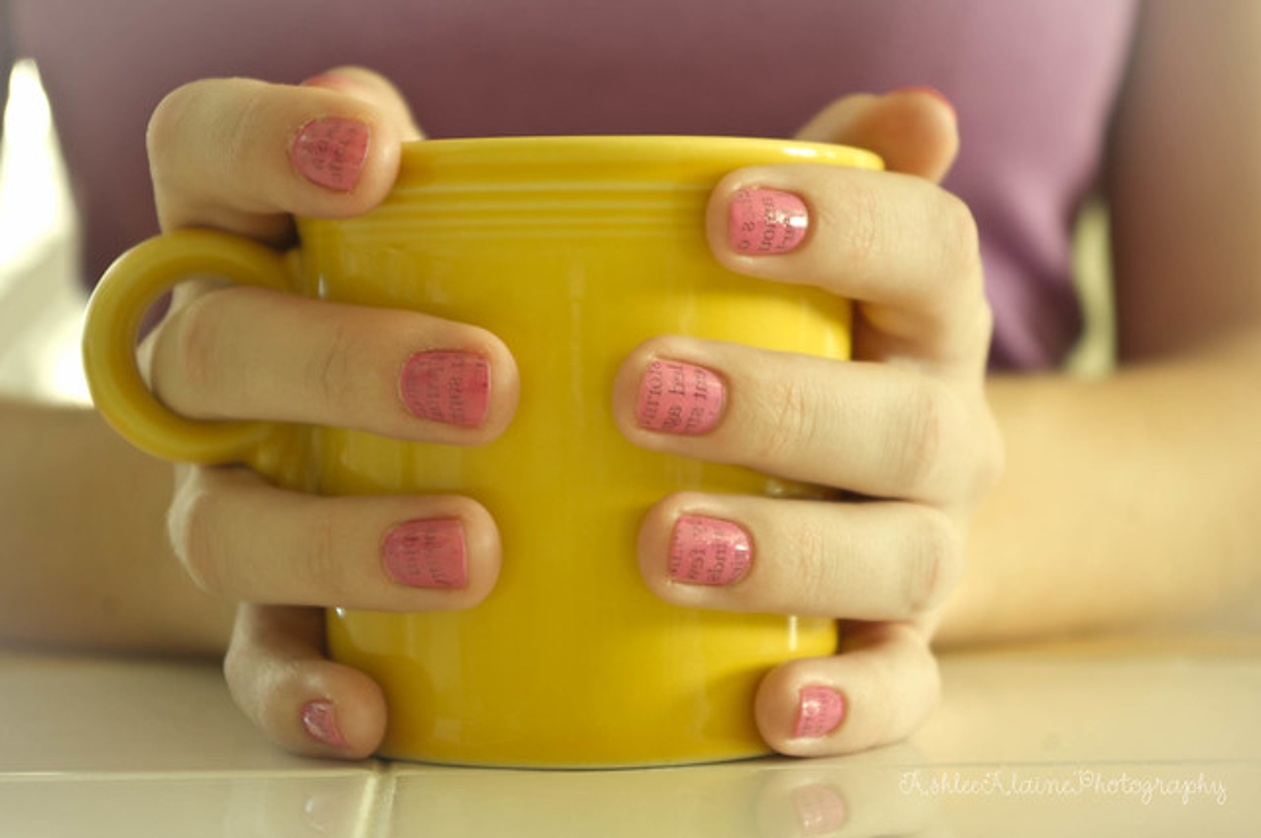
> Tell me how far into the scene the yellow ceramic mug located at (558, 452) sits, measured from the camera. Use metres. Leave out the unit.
0.282
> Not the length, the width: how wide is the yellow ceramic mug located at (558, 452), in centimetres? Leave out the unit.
9.7
